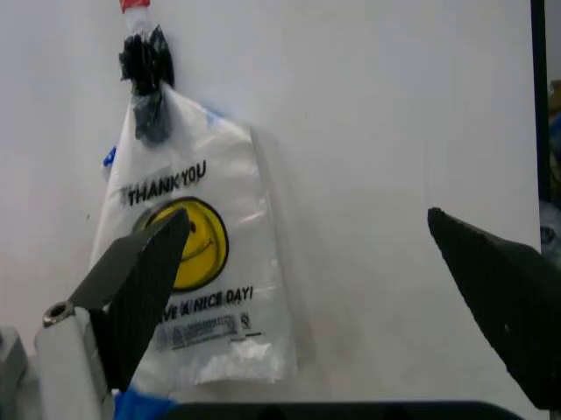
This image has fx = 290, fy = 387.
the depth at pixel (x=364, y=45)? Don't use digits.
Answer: fourteen inches
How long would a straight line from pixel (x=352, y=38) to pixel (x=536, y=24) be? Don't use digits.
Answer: eight inches
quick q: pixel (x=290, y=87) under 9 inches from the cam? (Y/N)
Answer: N
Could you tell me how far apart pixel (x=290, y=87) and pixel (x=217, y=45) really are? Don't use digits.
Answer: five inches
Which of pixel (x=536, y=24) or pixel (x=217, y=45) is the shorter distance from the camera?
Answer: pixel (x=536, y=24)
